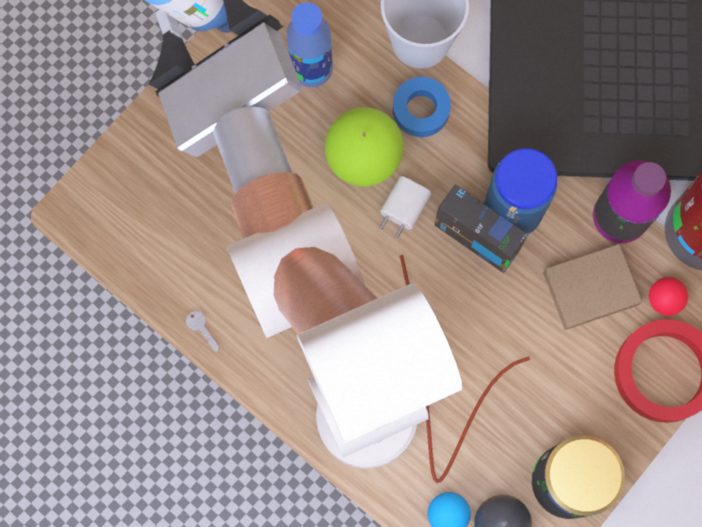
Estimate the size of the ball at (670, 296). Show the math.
True size ~ 3.8 cm
Edges: (648, 296), (687, 296)
Size in the image = 687 - 648 = 39 px
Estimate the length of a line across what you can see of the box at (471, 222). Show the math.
True size ~ 9.1 cm
Edges: (441, 202), (516, 254)
Size in the image = sqrt((516 - 441)**2 + (254 - 202)**2) = 91 px
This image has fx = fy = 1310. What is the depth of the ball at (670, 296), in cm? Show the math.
Distance from the camera = focal length * true size / size in the image = 1310 * 3.8 / 39 = 127.6 cm
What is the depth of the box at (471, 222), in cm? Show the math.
Distance from the camera = focal length * true size / size in the image = 1310 * 9.1 / 91 = 131.0 cm
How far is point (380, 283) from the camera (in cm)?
137.0
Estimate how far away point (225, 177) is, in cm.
139.6
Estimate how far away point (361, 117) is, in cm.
133.5
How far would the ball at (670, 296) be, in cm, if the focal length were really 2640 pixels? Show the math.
Distance from the camera = focal length * true size / size in the image = 2640 * 3.8 / 39 = 257.2 cm
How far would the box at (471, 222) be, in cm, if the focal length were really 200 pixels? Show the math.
Distance from the camera = focal length * true size / size in the image = 200 * 9.1 / 91 = 20.0 cm
